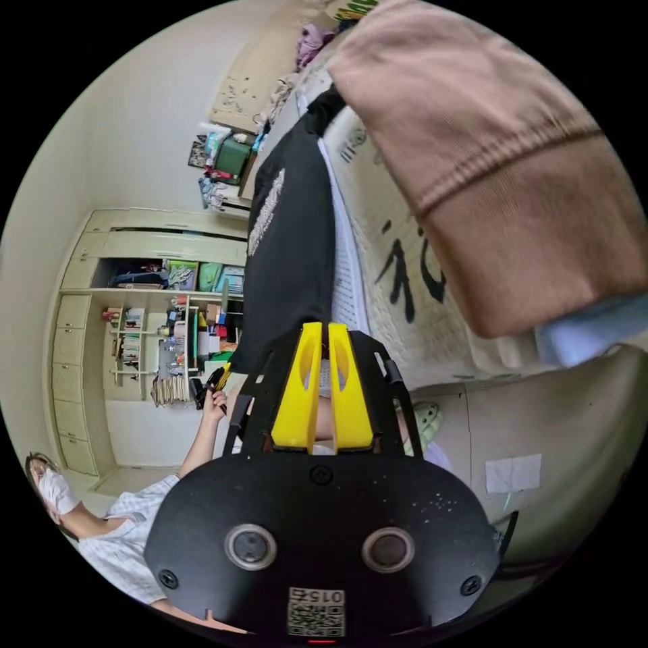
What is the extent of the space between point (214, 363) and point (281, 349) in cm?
250.6

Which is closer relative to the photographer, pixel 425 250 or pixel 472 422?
pixel 425 250

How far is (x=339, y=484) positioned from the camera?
0.041m

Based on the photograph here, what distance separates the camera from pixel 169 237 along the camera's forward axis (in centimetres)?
201.3

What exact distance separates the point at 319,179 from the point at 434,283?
0.296m

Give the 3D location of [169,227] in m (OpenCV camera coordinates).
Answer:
(-2.300, -1.486, 1.988)

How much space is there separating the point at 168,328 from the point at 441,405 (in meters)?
3.093

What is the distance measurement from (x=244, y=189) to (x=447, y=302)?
2348mm

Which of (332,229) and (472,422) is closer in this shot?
(332,229)

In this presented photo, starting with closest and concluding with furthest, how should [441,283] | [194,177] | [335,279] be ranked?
[441,283]
[335,279]
[194,177]

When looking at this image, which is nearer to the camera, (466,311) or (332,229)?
(466,311)

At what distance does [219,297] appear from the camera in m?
2.341

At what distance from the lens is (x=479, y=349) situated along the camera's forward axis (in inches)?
4.92

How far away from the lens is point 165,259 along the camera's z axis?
6.551 feet

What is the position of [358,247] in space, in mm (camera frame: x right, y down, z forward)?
(43, -106, 234)

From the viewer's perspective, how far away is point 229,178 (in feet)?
5.356

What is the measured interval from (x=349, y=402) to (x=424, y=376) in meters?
0.153

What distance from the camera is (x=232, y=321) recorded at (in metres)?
2.615

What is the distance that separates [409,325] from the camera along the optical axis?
0.569 ft

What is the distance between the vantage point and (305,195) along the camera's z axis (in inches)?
12.23

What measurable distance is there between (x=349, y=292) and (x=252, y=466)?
0.209 metres

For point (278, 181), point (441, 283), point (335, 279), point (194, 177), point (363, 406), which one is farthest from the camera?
point (194, 177)

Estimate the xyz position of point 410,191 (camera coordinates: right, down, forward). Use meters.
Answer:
(0.043, -0.068, 0.075)
